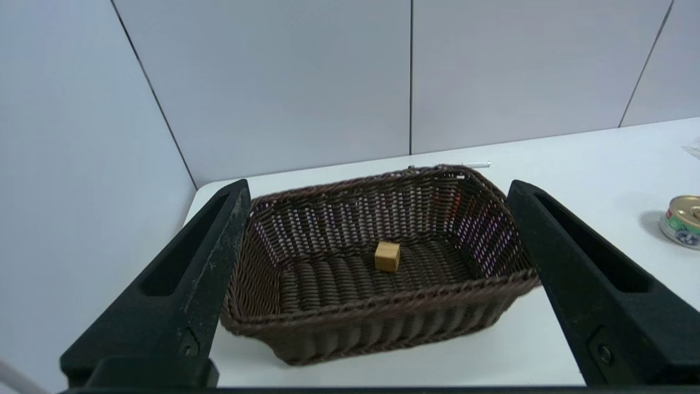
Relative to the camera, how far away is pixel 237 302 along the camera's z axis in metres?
0.309

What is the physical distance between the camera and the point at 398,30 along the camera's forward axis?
1.697 ft

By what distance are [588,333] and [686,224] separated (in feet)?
1.582

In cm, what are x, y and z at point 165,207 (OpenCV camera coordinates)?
(-27.2, 2.0, 52.9)

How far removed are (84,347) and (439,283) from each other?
1.276 ft

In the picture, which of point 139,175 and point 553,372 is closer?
point 553,372

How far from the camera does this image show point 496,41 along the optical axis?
0.538 meters

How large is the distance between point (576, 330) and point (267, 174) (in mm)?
606

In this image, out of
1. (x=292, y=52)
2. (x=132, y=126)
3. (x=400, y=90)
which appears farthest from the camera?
(x=400, y=90)

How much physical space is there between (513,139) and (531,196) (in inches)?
23.89

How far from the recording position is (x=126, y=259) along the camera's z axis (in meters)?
0.418

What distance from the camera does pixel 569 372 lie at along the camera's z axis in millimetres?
327

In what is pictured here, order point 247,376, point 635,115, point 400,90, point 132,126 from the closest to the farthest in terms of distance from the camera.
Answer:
point 247,376 → point 132,126 → point 400,90 → point 635,115

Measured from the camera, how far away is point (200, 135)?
1.954 ft

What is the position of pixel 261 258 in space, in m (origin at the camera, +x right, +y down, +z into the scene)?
(-0.100, 0.076, 0.416)

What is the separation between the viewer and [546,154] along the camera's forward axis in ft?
1.956

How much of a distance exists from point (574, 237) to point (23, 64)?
1.428 ft

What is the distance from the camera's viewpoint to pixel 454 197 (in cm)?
44.5

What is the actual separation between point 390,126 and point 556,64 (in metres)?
0.284

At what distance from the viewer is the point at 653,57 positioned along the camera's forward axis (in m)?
0.570

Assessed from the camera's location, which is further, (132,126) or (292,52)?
(292,52)

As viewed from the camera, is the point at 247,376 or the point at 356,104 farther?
the point at 356,104

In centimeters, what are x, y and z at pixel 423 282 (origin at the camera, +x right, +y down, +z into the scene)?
(9.1, 10.4, 41.5)
